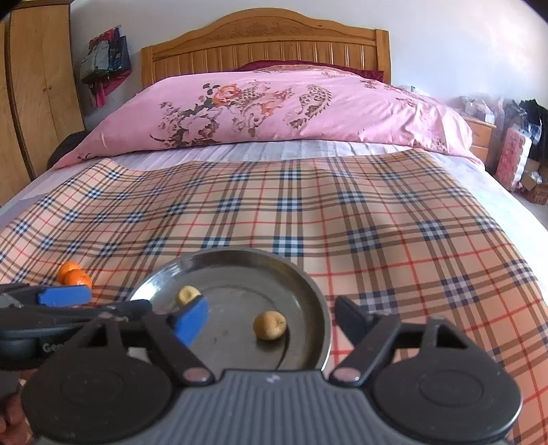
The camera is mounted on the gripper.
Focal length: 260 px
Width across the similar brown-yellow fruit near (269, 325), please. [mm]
31

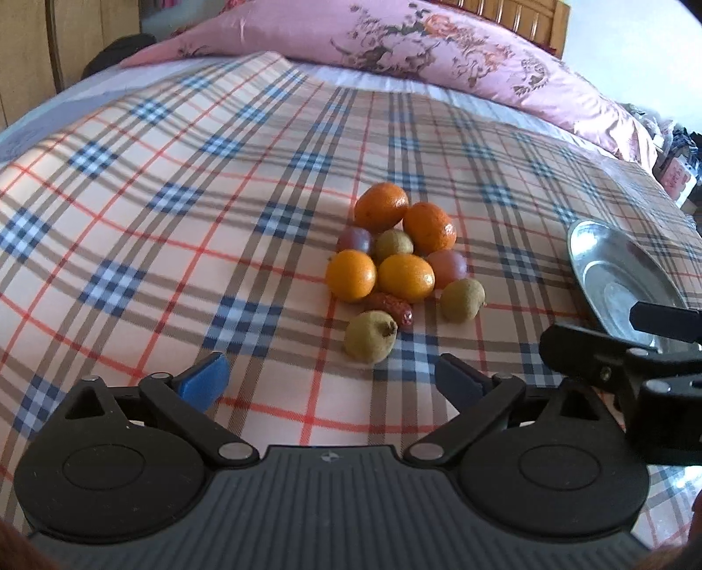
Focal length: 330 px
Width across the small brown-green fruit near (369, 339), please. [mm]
27

